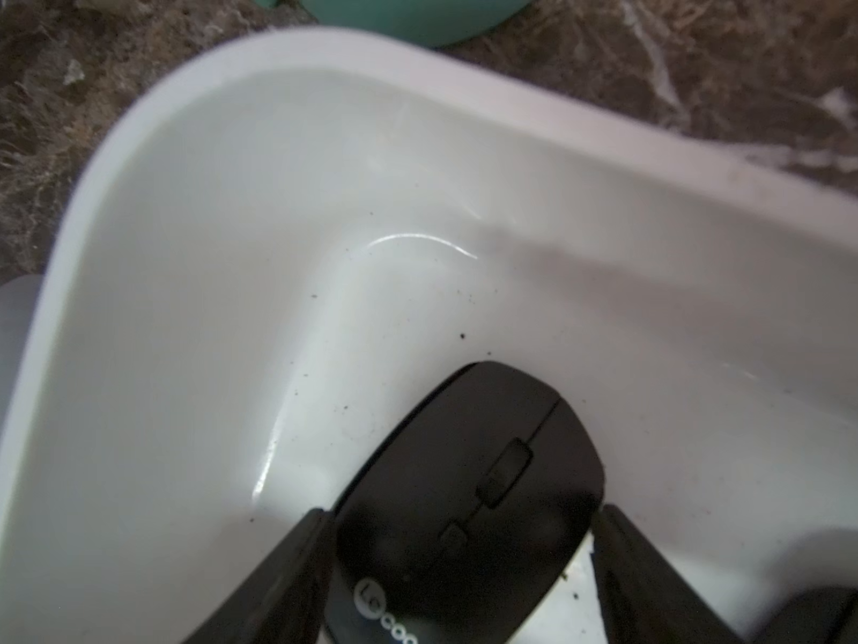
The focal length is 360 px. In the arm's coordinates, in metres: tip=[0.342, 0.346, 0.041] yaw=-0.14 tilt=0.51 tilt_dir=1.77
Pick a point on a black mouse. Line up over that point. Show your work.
Black mouse: pixel (476, 473)
Spot straight below the gripper: (459, 529)
Gap right in the image: about 0.005 m
Gap up in the image: about 0.015 m
Image right, in the arm's axes = (cos(yaw), sin(yaw)) = (cos(-0.14), sin(-0.14)) = (0.990, -0.140)
Image up, in the arm's axes = (-sin(yaw), cos(yaw)) = (0.140, 0.990)
Move = gap right * image right + gap up * image up = 0.005 * (0.990, -0.140) + 0.015 * (0.140, 0.990) = (0.007, 0.014) m
Target = tip + move = (0.342, 0.346) + (0.007, 0.014) = (0.349, 0.360) m
Length of the move = sqrt(0.007^2 + 0.014^2) = 0.016 m
Lined up before the move (within 0.02 m)? 0.016 < 0.02, so yes
